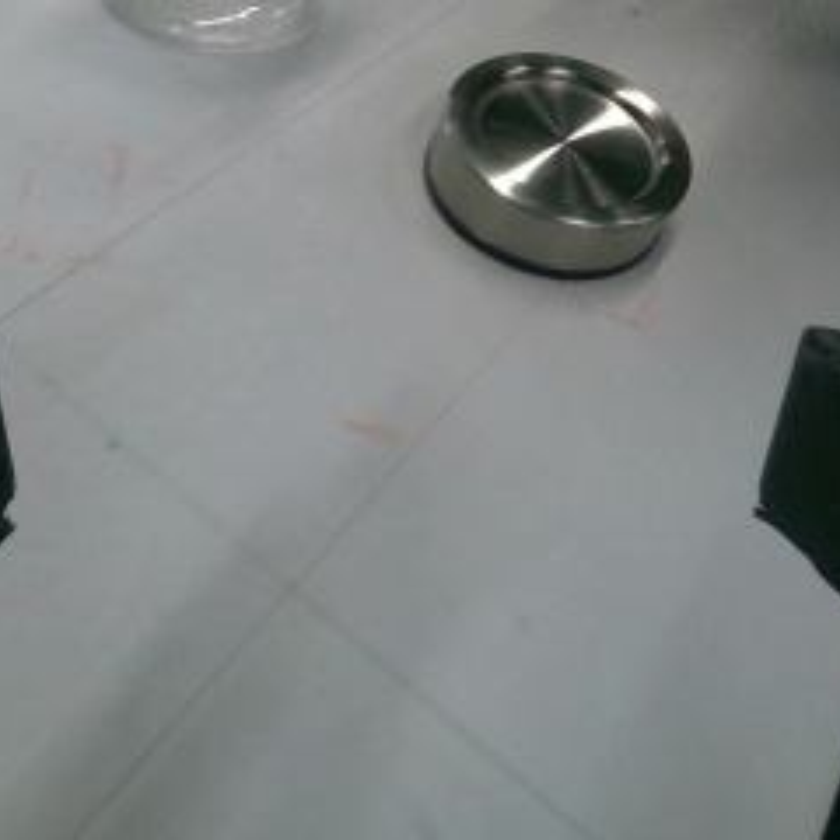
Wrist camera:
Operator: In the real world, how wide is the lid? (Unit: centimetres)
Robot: 6.9 centimetres.
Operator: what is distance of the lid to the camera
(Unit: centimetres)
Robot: 21.2 centimetres.
